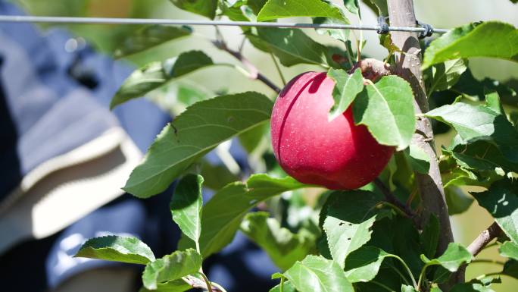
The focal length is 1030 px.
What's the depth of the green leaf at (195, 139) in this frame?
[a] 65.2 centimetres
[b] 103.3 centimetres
[a] 65.2 centimetres

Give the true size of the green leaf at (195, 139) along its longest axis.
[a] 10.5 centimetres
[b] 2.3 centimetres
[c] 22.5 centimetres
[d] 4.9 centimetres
[a] 10.5 centimetres

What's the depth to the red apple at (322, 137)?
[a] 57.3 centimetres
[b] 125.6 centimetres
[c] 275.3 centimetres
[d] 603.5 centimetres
[a] 57.3 centimetres

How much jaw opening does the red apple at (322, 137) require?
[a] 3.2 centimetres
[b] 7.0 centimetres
[b] 7.0 centimetres

